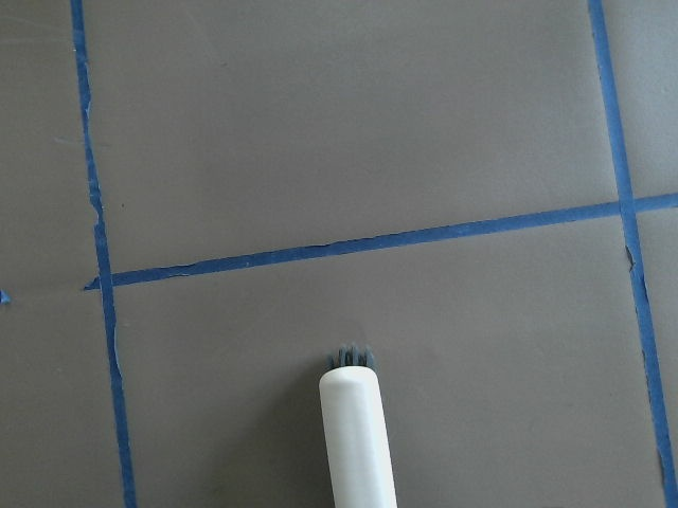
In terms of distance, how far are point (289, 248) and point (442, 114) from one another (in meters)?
0.155

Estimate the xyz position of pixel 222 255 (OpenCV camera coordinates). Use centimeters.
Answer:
(-9.1, 0.2, 38.1)

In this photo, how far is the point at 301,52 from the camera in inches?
14.99

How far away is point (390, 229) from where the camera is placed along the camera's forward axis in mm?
373

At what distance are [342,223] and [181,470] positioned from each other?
0.228 meters

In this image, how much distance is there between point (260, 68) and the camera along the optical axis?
1.255ft

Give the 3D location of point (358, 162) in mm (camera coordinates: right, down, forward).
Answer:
(14, -69, 376)

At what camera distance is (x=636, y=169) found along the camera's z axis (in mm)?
362

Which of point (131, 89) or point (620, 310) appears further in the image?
point (131, 89)

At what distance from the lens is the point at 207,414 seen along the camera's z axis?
0.378 meters

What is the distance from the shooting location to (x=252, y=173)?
381 millimetres

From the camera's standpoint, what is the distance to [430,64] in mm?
374

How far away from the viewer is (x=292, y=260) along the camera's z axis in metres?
0.377

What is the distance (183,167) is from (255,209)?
0.066 metres

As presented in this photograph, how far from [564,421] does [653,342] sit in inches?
3.43

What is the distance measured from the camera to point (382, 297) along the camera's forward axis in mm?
372

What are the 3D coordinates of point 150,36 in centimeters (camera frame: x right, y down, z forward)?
(-15.1, -17.2, 38.9)

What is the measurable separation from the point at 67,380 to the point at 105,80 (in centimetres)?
24.0

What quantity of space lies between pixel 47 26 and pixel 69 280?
20.7 centimetres

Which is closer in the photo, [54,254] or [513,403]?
[513,403]
